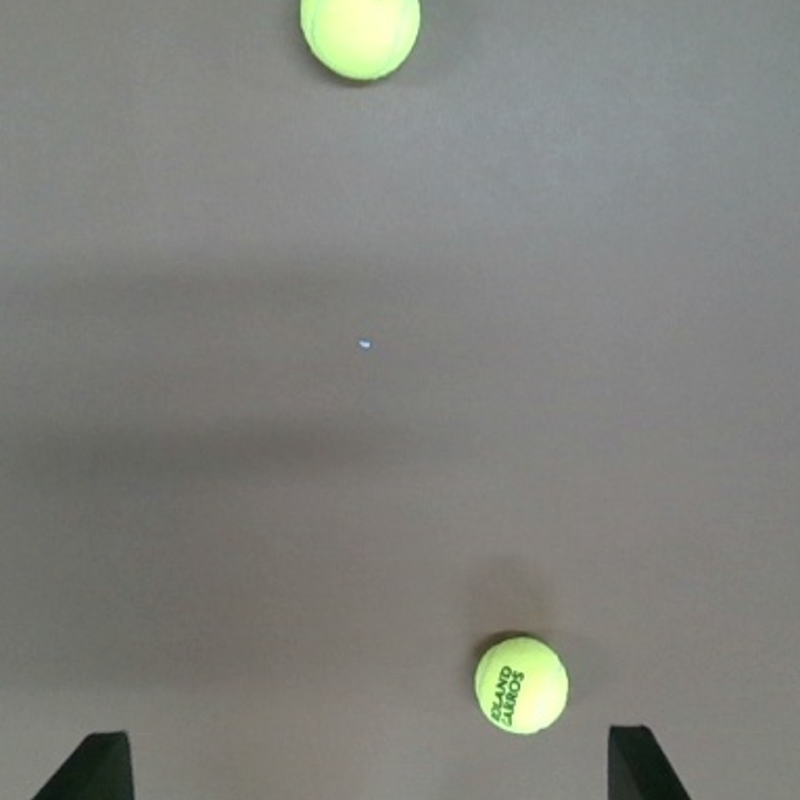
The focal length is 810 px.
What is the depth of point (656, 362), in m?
0.569
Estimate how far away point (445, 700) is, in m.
0.642
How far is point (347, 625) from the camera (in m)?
0.618
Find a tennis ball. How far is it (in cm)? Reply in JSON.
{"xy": [358, 5], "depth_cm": 44.0}
